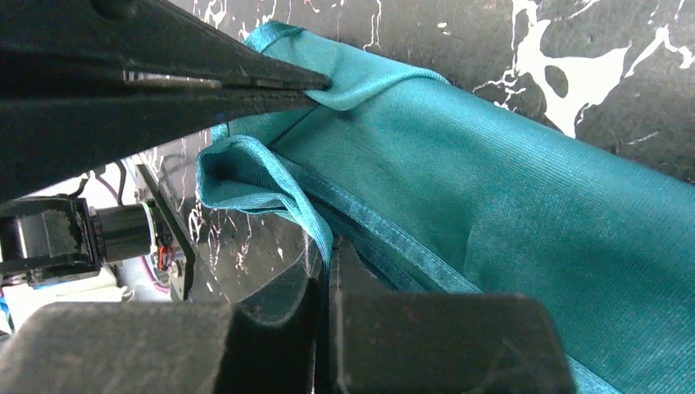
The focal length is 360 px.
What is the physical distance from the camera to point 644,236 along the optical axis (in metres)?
0.08

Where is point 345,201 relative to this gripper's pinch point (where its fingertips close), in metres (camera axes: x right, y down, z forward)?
(0.007, -0.017, 0.002)

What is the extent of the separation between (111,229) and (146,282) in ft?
0.68

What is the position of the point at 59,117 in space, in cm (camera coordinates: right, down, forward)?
(-6.3, -1.8, 7.6)

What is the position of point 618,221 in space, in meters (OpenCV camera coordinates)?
(0.066, 0.005, 0.086)

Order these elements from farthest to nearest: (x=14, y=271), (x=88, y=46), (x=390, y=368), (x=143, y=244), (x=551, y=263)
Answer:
(x=143, y=244) → (x=14, y=271) → (x=551, y=263) → (x=88, y=46) → (x=390, y=368)

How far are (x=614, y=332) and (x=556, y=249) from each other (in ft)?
0.08

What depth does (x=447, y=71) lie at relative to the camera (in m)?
0.12

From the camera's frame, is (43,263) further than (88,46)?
Yes

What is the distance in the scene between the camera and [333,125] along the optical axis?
15.4 cm

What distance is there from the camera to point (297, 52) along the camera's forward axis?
0.15m

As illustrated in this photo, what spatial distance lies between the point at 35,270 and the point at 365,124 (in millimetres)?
352

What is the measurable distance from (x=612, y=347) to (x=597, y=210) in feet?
0.12

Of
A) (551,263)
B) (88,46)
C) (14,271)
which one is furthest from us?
(14,271)

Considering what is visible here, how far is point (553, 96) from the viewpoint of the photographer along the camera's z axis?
9.7cm

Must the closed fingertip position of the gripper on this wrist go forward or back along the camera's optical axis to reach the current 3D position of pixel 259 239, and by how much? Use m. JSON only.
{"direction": "forward", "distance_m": 0.090}

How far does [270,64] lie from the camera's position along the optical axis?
118mm

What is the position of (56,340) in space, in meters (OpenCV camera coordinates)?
(-0.025, 0.012, 0.031)

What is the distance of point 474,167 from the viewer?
11.2 cm

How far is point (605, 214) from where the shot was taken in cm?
8.8

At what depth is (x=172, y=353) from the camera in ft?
0.10

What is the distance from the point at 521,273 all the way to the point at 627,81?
0.06 metres

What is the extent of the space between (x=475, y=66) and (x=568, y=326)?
0.08 metres

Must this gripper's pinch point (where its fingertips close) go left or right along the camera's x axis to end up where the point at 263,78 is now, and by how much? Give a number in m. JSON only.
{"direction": "left", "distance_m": 0.020}

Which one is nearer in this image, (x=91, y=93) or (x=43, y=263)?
(x=91, y=93)

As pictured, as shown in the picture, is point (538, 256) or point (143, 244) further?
point (143, 244)

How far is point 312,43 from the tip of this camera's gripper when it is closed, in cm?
8.5
